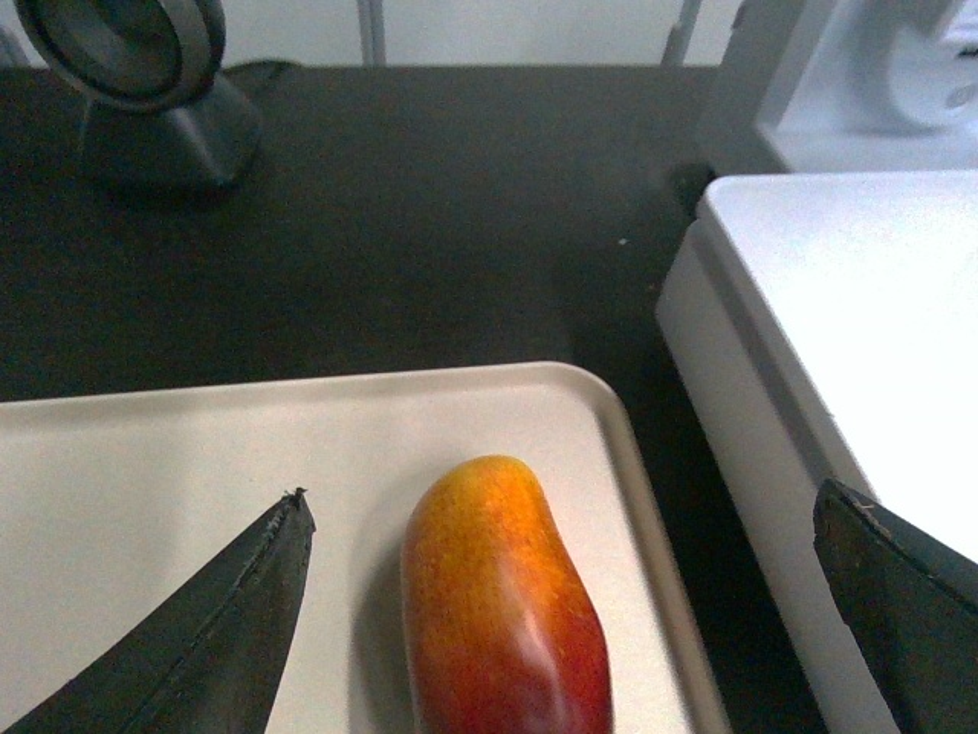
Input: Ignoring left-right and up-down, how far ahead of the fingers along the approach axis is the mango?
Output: Looks like 4.2cm.
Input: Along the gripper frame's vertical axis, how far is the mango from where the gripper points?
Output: 7.1cm down in the wrist view.
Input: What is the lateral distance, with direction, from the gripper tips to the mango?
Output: Close to 0.8cm left.
